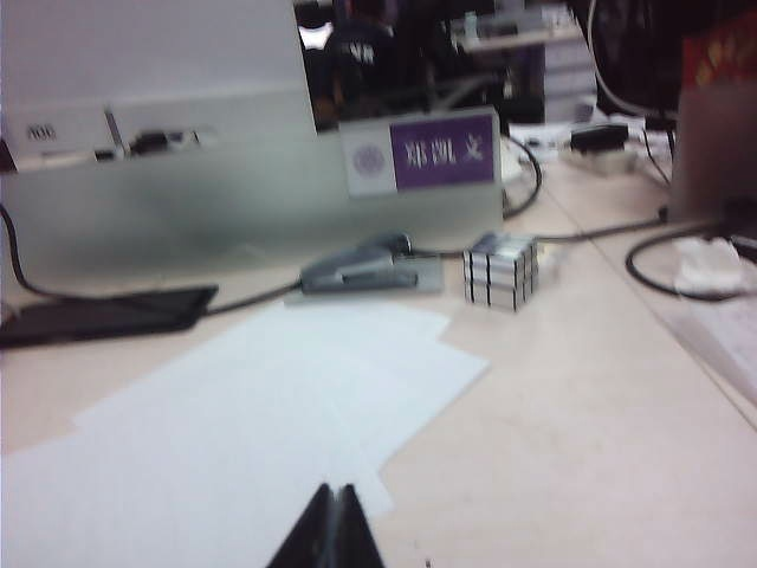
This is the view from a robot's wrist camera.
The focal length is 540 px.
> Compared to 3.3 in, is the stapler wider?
no
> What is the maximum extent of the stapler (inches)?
6.2 in
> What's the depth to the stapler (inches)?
24.2 in
